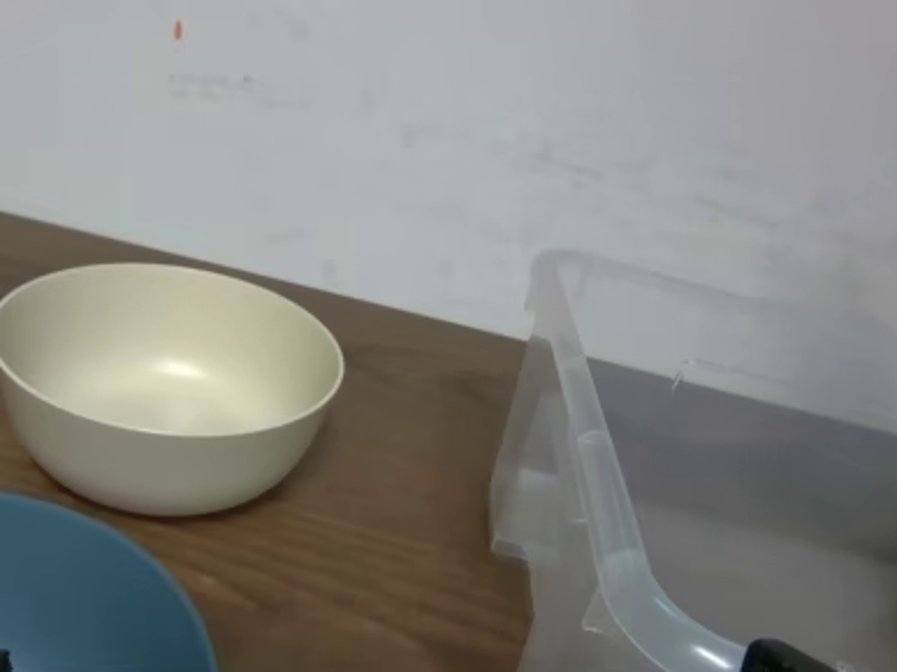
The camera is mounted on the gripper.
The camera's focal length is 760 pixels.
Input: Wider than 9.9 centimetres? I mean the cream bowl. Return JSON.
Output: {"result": true}
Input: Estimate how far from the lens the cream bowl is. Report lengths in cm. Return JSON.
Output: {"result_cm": 44.6}
